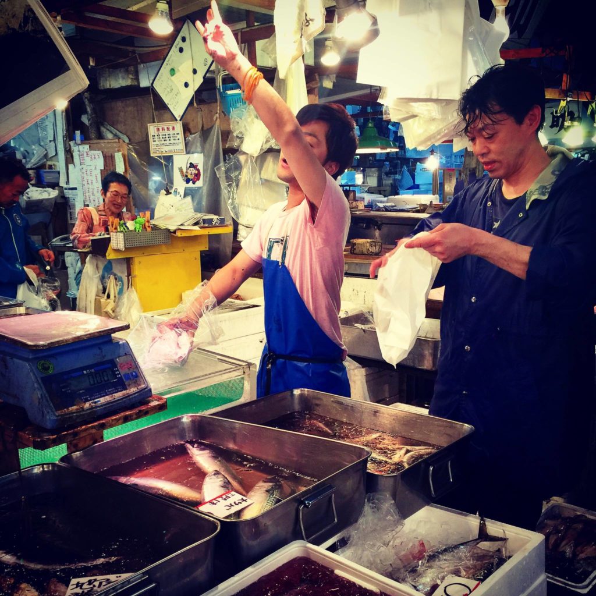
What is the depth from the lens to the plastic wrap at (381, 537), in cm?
168.4
